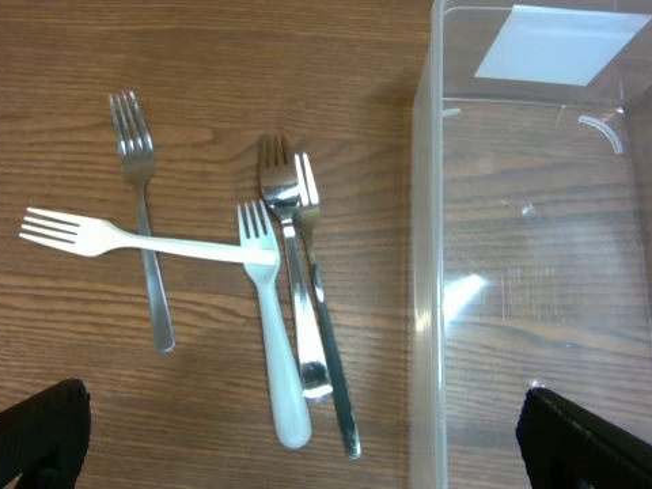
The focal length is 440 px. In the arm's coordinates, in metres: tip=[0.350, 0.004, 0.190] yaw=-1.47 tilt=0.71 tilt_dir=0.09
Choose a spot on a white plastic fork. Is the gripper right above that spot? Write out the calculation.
White plastic fork: at (80, 235)
Spot straight below the gripper: (302, 376)
Offset right in the picture ≈ -0.156 m
Offset up in the picture ≈ 0.092 m
Picture right, in the arm's axes = (cos(yaw), sin(yaw)) = (cos(-1.47), sin(-1.47)) = (0.101, -0.995)
Picture up, in the arm's axes = (-sin(yaw), cos(yaw)) = (0.995, 0.101)
Move = offset right * picture right + offset up * picture up = -0.156 * (0.101, -0.995) + 0.092 * (0.995, 0.101) = (0.076, 0.165) m
Target = tip + move = (0.350, 0.004) + (0.076, 0.165) = (0.426, 0.169) m
Distance to move = sqrt(0.076^2 + 0.165^2) = 0.182 m
Lined up (within 0.02 m)? 0.182 >= 0.02, so no
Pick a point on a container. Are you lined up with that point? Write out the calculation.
Container: at (575, 131)
Spot straight below the gripper: (302, 376)
Offset right in the picture ≈ 0.203 m
Offset up in the picture ≈ 0.178 m
Picture right, in the arm's axes = (cos(yaw), sin(yaw)) = (cos(-1.47), sin(-1.47)) = (0.101, -0.995)
Picture up, in the arm's axes = (-sin(yaw), cos(yaw)) = (0.995, 0.101)
Move = offset right * picture right + offset up * picture up = 0.203 * (0.101, -0.995) + 0.178 * (0.995, 0.101) = (0.198, -0.184) m
Target = tip + move = (0.350, 0.004) + (0.198, -0.184) = (0.548, -0.180) m
Distance to move = sqrt(0.198^2 + (-0.184)^2) = 0.270 m
Lined up (within 0.02 m)? 0.270 >= 0.02, so no
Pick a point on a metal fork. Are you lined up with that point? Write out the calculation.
Metal fork: at (280, 185)
Spot straight below the gripper: (302, 376)
Offset right in the picture ≈ -0.016 m
Offset up in the picture ≈ 0.128 m
Picture right, in the arm's axes = (cos(yaw), sin(yaw)) = (cos(-1.47), sin(-1.47)) = (0.101, -0.995)
Picture up, in the arm's axes = (-sin(yaw), cos(yaw)) = (0.995, 0.101)
Move = offset right * picture right + offset up * picture up = -0.016 * (0.101, -0.995) + 0.128 * (0.995, 0.101) = (0.126, 0.029) m
Target = tip + move = (0.350, 0.004) + (0.126, 0.029) = (0.476, 0.033) m
Distance to move = sqrt(0.126^2 + 0.029^2) = 0.129 m
Lined up (within 0.02 m)? 0.129 >= 0.02, so no
